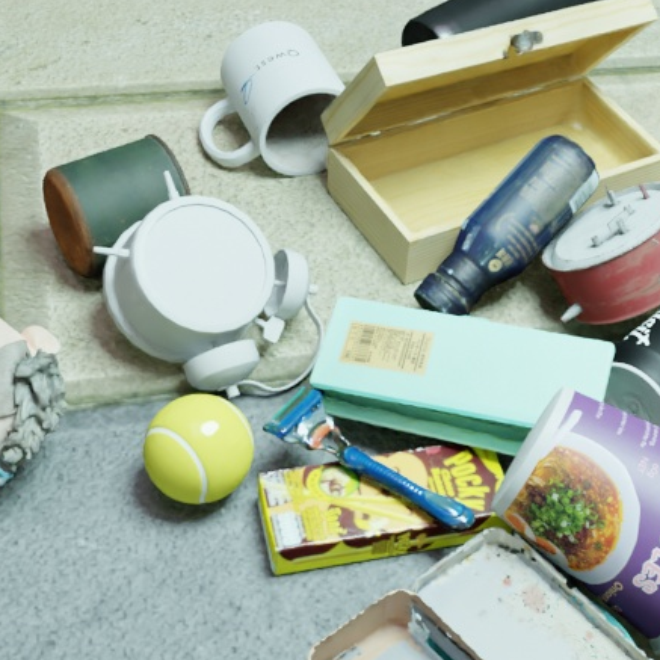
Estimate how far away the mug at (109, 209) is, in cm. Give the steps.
Endpoints: (51, 230), (187, 183)
True size ~ 10.2 cm
Size in pixels = sqrt((187 - 51)**2 + (230 - 183)**2) = 144 px
Focal length ~ 1390 px
Distance from the camera = focal length * true size / size in pixels = 1390 * 10.2 / 144 = 98.5 cm
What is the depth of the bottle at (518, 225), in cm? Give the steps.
Endpoints: (582, 147), (431, 311)
True size ~ 15.9 cm
Size in pixels = sqrt((582 - 431)**2 + (311 - 147)**2) = 223 px
Distance from the camera = focal length * true size / size in pixels = 1390 * 15.9 / 223 = 99.1 cm
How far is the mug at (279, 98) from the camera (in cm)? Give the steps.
Endpoints: (278, 20), (278, 175)
True size ~ 12.2 cm
Size in pixels = 175 - 20 = 155 px
Distance from the camera = focal length * true size / size in pixels = 1390 * 12.2 / 155 = 109.4 cm
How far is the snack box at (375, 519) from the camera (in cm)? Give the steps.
Endpoints: (259, 518), (502, 479)
True size ~ 14.9 cm
Size in pixels = sqrt((502 - 259)**2 + (518 - 479)**2) = 246 px
Distance from the camera = focal length * true size / size in pixels = 1390 * 14.9 / 246 = 84.2 cm
